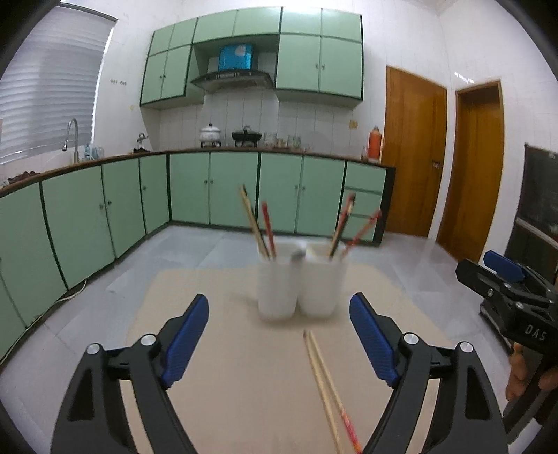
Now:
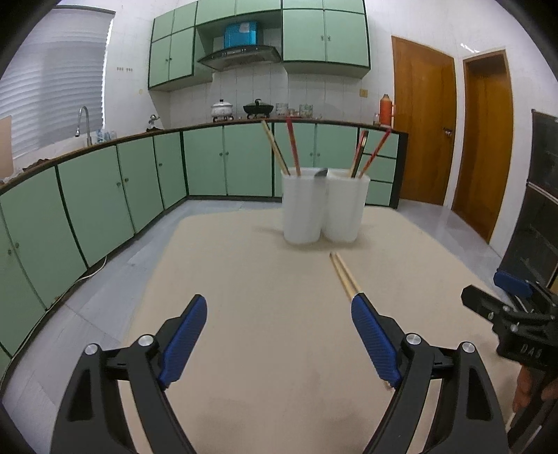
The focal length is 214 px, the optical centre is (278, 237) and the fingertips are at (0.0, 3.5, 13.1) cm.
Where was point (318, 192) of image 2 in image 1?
[294, 275]
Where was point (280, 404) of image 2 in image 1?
out of view
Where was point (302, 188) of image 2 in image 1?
[278, 272]
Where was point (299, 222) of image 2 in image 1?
[273, 300]
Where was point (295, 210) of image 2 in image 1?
[269, 290]
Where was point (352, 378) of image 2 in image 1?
out of view
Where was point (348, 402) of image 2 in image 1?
out of view
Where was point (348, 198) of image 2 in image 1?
[326, 279]
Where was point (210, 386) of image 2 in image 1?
out of view
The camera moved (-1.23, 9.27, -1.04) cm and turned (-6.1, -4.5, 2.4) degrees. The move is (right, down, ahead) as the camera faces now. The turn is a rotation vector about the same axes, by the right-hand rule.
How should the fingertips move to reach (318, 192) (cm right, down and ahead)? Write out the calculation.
Same point in image 1: (294, 275)
Lens distortion: small
Without the rotation = (294, 275) rotated by (6.1, 4.5, -2.4) degrees = (312, 251)
Parallax in y = 251 - 192 = 59 px
Pixels from centre = 251 - 237 = 14 px
Depth = (focal length · move down - pixels from centre · move ahead) / parallax = (214 · 9.27 - 14 · (-1.04)) / 59 = (1983.78 - (-14.56)) / 59 = 1998.34 / 59 = 33.9 cm
Right of the camera ≈ 6.4 cm
Down from the camera ≈ -7.2 cm
Offset = (right, down, depth) - fingertips = (6.4, -7.2, 33.9) - (0.0, 3.5, 13.1) = (6.4, -10.7, 20.8) cm
Would closing now pinch that exact spot? no
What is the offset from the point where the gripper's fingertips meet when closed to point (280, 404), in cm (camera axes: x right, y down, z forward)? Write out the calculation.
Same point in image 1: out of view, so can't triangulate
Depth by eye ≈ 14.6 cm
Right of the camera ≈ 0.1 cm
Down from the camera ≈ 14.6 cm
Offset = (right, down, depth) - fingertips = (0.1, 14.6, 14.6) - (0.0, 3.5, 13.1) = (0.1, 11.1, 1.5) cm
Would closing now pinch that exact spot? no
